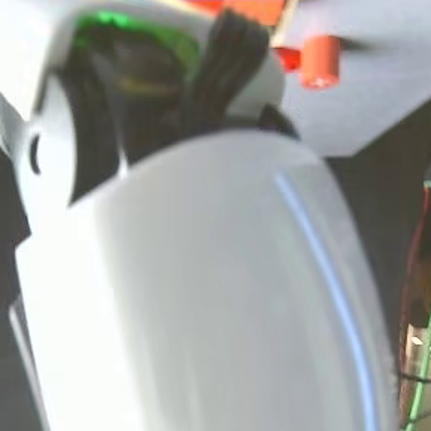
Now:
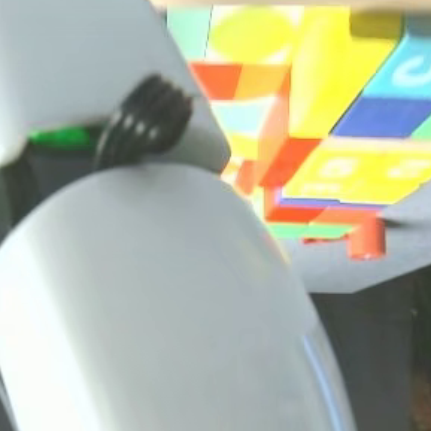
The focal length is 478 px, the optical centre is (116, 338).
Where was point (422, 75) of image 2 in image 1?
out of view
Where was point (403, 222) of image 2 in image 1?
[363, 43]
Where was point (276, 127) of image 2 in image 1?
out of view
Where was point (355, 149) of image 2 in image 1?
out of view
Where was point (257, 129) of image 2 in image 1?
out of view
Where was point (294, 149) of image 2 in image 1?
out of view
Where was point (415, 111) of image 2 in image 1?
out of view
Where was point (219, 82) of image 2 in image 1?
out of view
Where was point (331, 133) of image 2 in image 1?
out of view
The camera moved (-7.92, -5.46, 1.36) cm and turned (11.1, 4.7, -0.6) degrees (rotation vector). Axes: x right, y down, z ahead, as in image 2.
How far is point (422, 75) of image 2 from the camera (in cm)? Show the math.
Match in image 1: out of view, so can't triangulate
Depth ~ 13.5 cm
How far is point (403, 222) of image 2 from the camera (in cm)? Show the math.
Match in image 1: (363, 43)
Lens distortion: too large to triangulate
Depth ~ 38.3 cm
